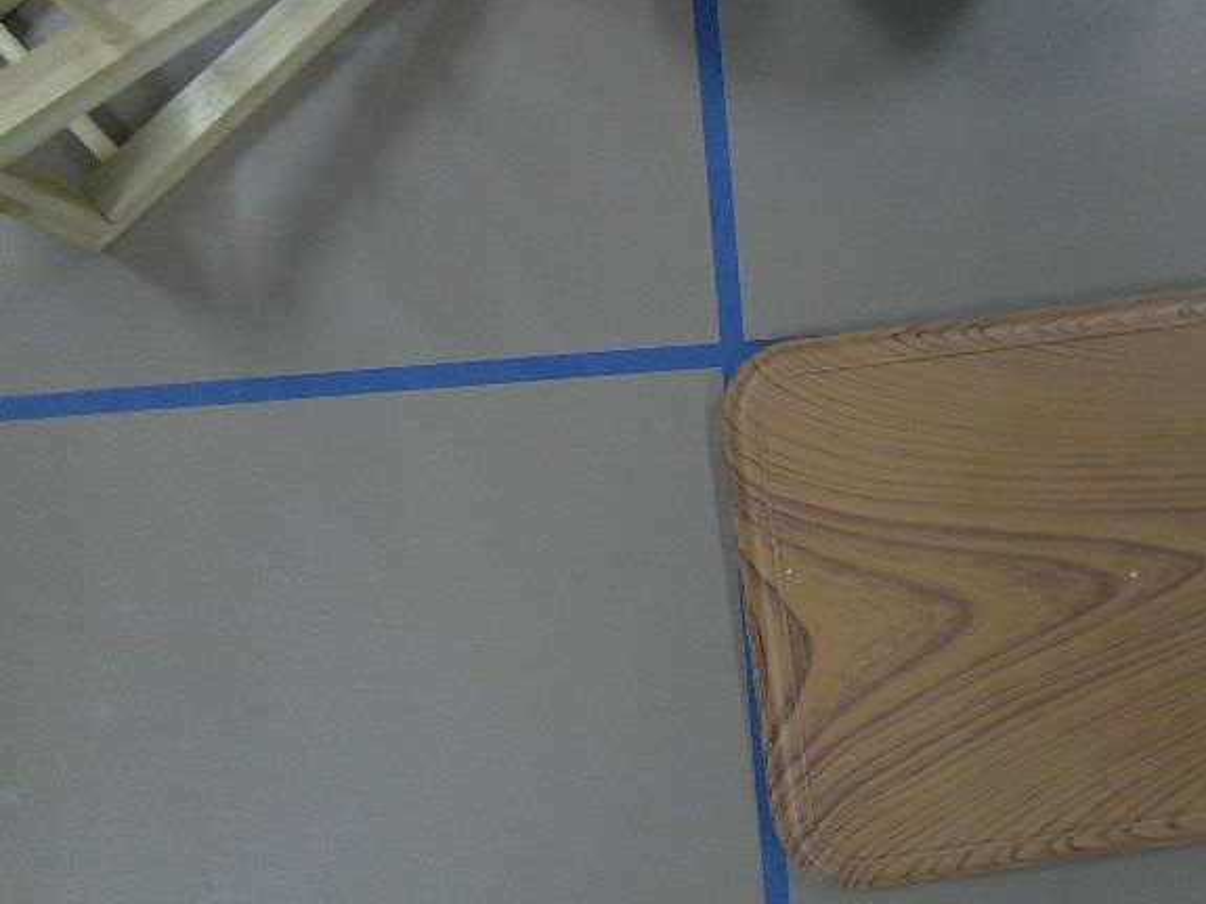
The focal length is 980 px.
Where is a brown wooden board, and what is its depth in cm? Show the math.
Location: (1041, 537)
Edges: (1027, 314), (1096, 853)
Span in the image = √((1096 - 1027)² + (853 - 314)²) = 543 px
Real span ≈ 21.3 cm
Depth = focal length × real span / span in the image = 980 × 21.3 / 543 = 38.4 cm
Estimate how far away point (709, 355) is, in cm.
40.2
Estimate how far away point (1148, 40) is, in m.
0.41
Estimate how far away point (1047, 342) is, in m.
0.39
